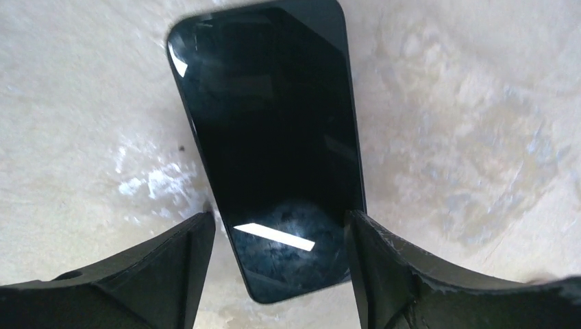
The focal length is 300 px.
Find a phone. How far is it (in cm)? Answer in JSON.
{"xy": [259, 55], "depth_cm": 12.2}
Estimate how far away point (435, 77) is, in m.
0.138
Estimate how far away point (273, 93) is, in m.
0.128
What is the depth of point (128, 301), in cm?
7.2
